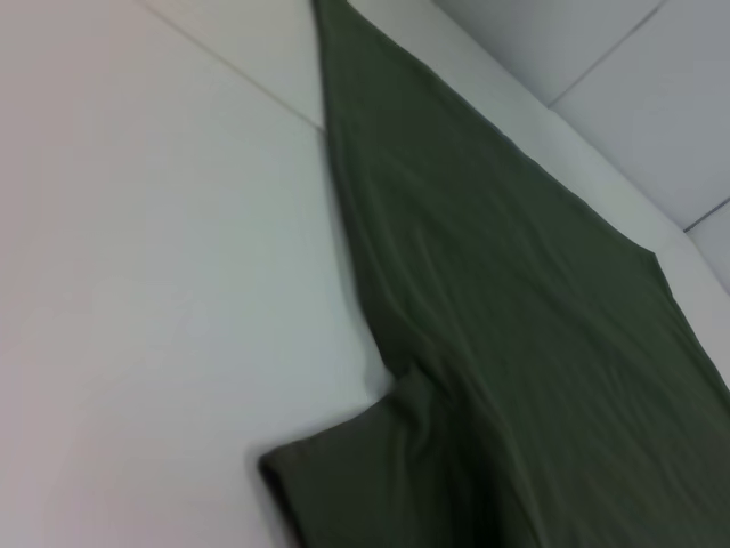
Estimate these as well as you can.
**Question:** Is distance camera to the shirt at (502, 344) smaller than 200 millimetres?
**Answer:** No

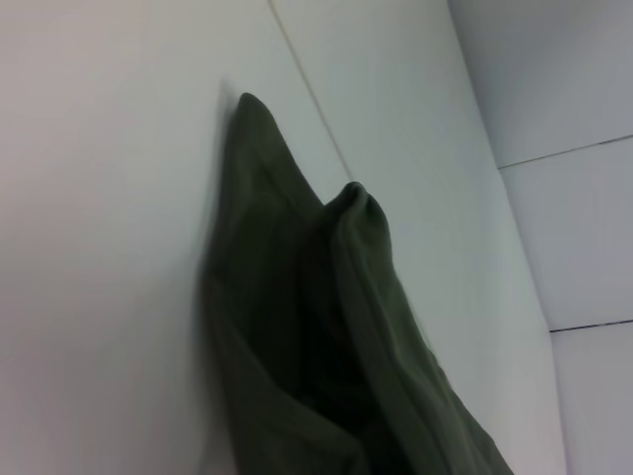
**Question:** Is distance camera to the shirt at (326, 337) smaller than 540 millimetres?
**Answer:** Yes

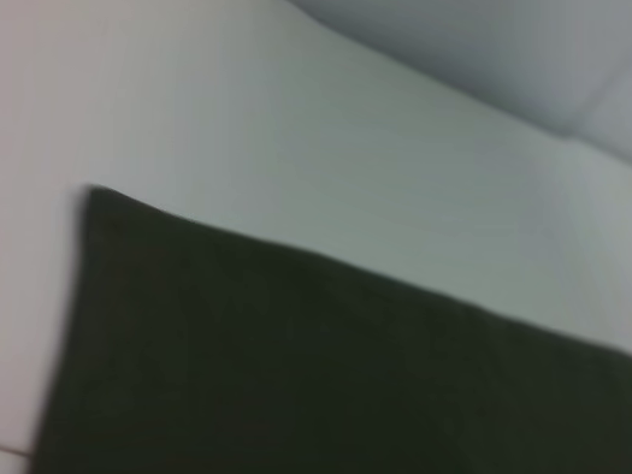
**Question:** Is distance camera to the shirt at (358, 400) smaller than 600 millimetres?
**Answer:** Yes

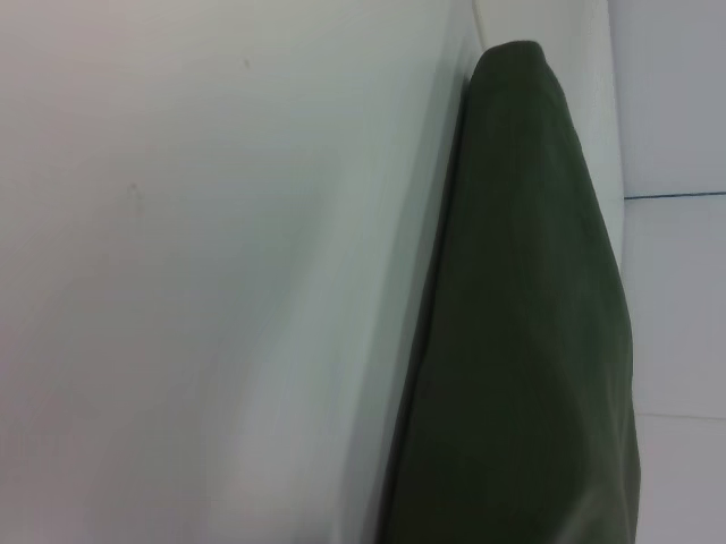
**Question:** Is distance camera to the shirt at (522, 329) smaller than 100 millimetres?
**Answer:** No

